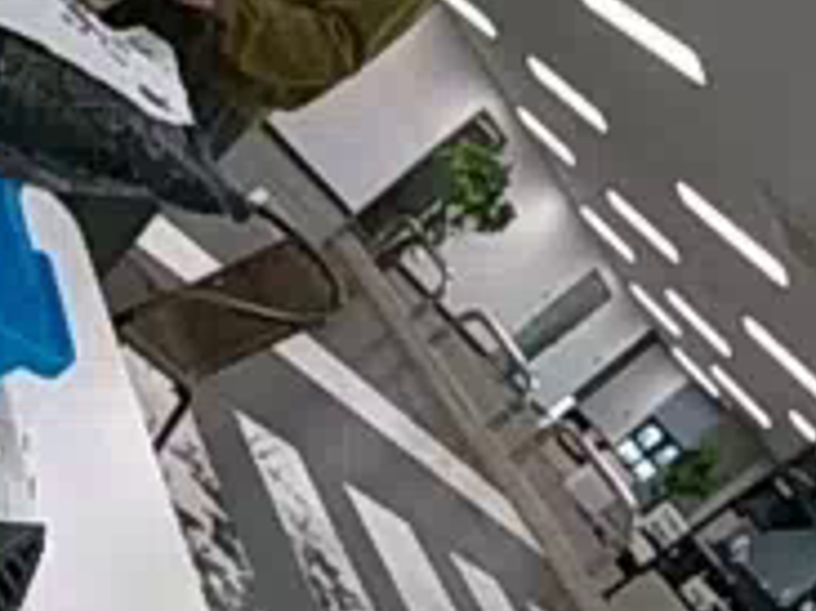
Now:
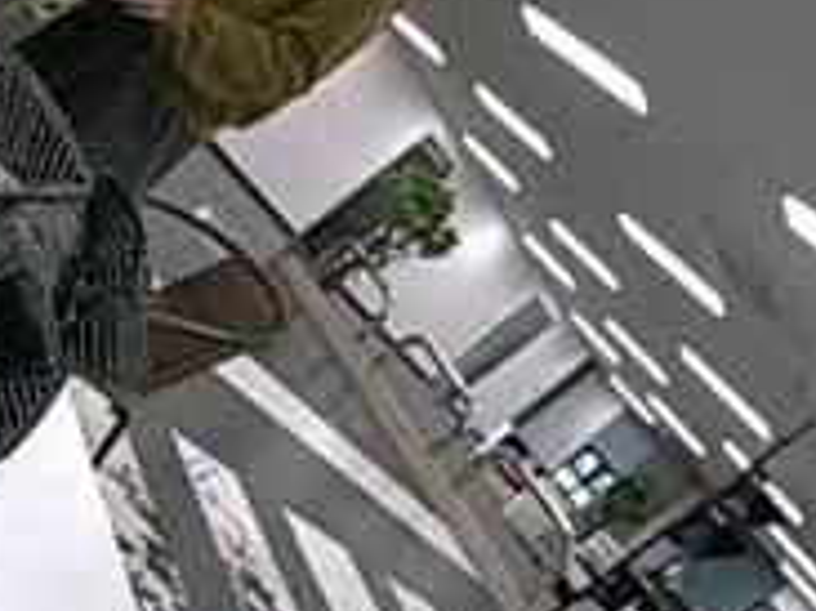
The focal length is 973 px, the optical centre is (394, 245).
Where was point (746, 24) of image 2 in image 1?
out of view
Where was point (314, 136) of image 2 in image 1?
[367, 114]
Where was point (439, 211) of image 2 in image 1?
[494, 186]
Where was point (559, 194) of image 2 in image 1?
[615, 165]
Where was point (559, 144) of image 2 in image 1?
[614, 115]
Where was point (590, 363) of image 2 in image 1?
[651, 335]
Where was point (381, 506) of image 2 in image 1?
[441, 481]
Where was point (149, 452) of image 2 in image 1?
[211, 431]
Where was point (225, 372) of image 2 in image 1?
[284, 351]
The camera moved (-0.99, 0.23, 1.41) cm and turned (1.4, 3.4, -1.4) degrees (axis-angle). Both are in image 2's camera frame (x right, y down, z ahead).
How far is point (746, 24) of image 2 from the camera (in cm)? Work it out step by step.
In image 1: out of view, so can't triangulate
Estimated depth ≈ 398.5 cm
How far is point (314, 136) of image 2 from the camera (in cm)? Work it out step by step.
In image 1: (367, 114)
Lens distortion: small
Without the rotation = (367, 114) rotated by (-1.4, -3.4, 1.4) degrees = (312, 136)
Shift in x = 312 - 314 = -2 px, too small to triangulate
Estimated depth ≈ 791.7 cm
